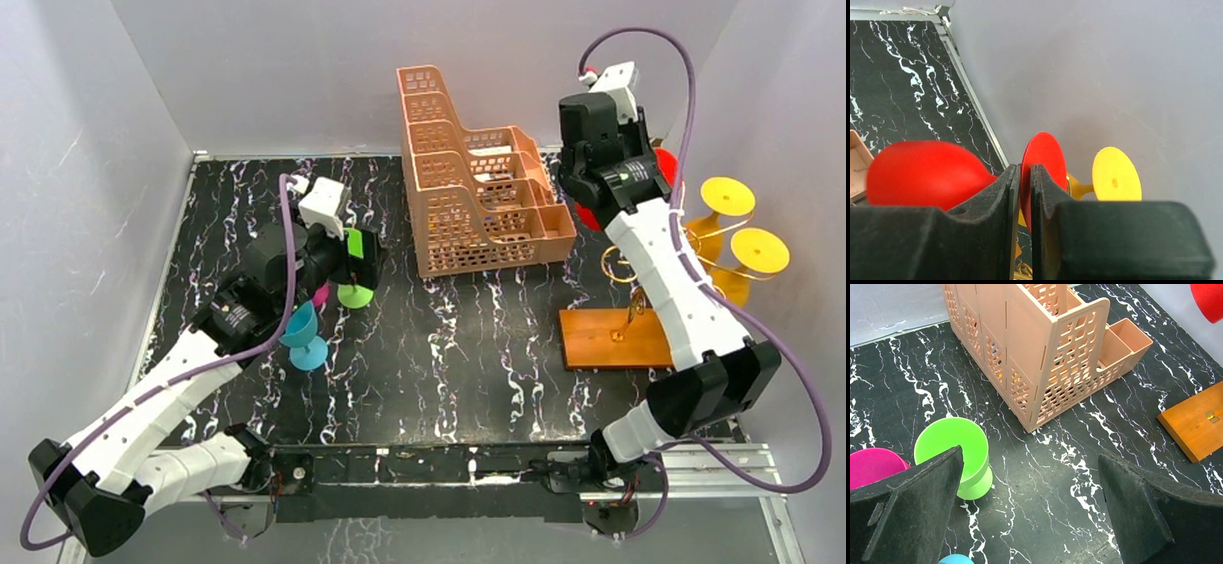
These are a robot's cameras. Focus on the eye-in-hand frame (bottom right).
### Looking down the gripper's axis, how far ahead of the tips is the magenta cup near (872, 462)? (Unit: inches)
I'd say 2.1 in.

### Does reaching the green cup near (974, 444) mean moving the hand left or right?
Should be left.

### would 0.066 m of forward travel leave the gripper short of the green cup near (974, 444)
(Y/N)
Y

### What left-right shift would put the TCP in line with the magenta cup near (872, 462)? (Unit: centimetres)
It comes to 18.2 cm to the left.

